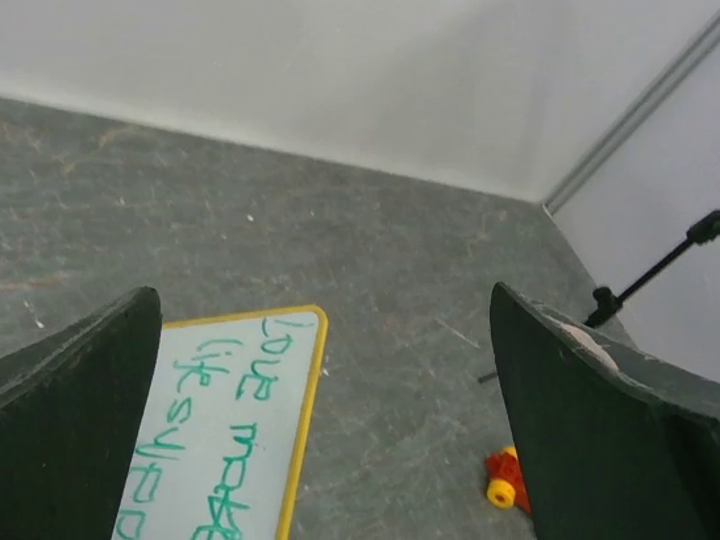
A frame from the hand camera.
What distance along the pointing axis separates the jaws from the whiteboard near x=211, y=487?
1.9 centimetres

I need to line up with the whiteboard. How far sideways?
Left by 7.2 centimetres

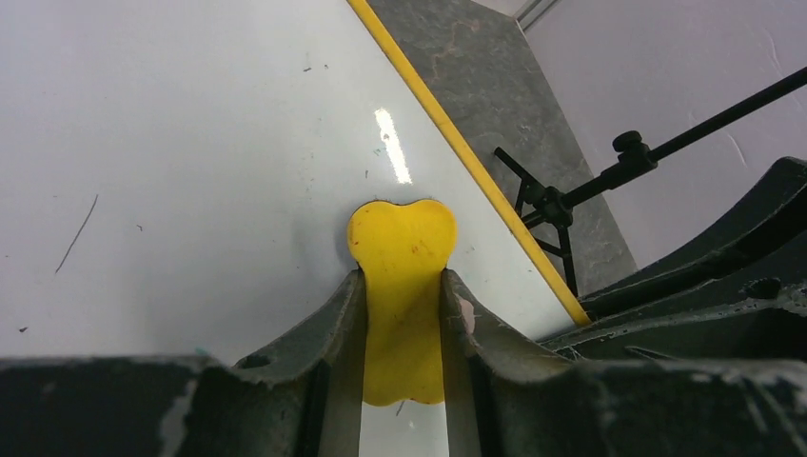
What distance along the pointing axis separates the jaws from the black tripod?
17.7 centimetres

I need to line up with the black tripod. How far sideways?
Right by 13.4 centimetres

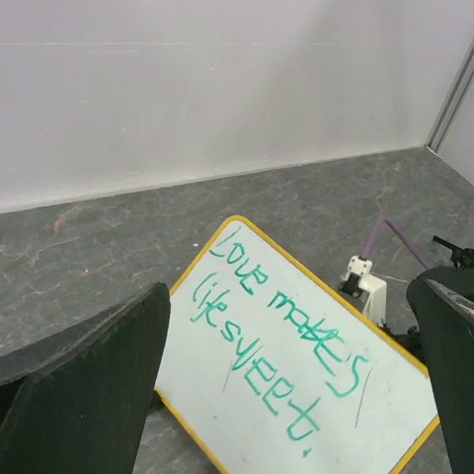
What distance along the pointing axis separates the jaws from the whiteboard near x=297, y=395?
6.6 centimetres

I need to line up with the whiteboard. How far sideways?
Right by 0.3 centimetres

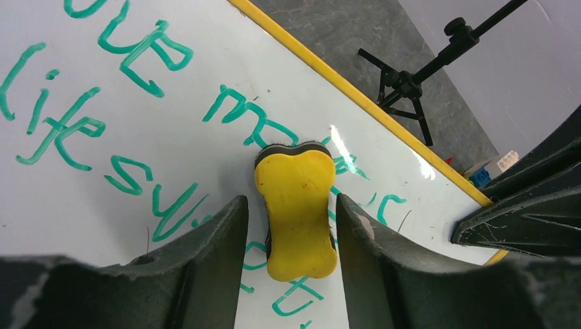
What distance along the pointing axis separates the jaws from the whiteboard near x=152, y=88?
5.0 centimetres

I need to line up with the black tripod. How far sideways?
Right by 14.4 centimetres

